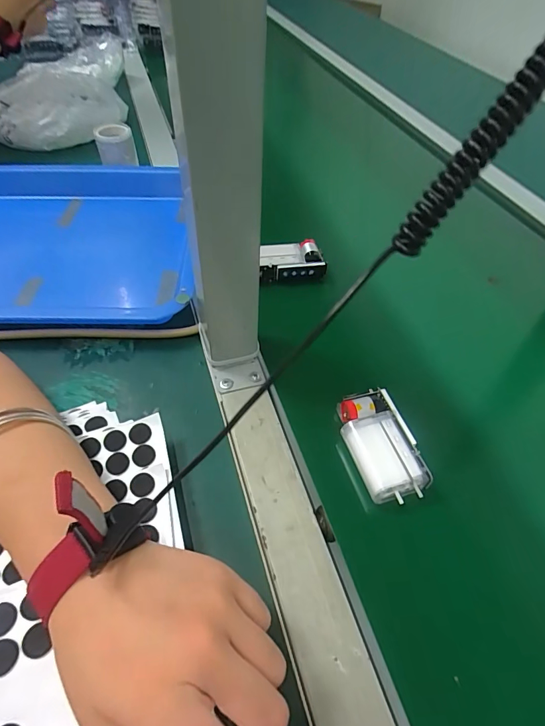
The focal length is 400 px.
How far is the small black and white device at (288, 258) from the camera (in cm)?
41.8
